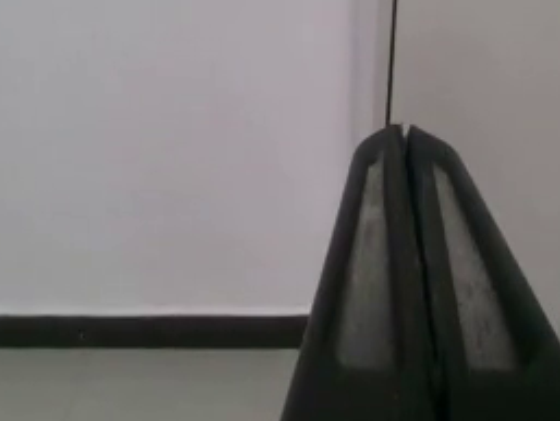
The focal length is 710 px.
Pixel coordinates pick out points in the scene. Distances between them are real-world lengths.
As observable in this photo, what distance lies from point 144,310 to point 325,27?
47.5cm

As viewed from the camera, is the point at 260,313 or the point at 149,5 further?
the point at 260,313

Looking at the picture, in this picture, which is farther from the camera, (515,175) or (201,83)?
(201,83)

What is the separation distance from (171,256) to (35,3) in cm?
34.3

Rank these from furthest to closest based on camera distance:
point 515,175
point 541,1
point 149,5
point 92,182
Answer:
point 92,182 > point 149,5 > point 515,175 > point 541,1

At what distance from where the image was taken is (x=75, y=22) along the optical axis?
695mm

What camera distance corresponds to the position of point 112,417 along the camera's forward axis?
93.7 cm

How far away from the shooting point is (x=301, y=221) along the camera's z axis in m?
0.849

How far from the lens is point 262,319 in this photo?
3.143 feet

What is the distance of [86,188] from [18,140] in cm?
8.9

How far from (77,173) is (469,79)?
52.3cm

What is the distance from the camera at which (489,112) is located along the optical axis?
435 mm

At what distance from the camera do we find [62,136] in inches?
30.77

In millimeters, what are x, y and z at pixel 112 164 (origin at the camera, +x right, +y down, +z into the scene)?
(-184, -52, 804)

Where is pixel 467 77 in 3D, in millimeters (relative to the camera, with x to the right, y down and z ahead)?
(112, -80, 417)

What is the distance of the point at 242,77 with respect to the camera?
28.42 inches

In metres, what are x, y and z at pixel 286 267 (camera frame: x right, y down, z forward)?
(0.009, 0.070, 0.902)

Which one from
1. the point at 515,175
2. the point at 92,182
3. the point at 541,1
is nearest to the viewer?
the point at 541,1

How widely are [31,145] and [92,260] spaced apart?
0.179 metres

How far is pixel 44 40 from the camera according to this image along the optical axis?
709 mm

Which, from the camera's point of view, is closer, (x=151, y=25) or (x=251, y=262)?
(x=151, y=25)

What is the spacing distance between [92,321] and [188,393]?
15.8cm

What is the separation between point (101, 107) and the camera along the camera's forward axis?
2.482 ft
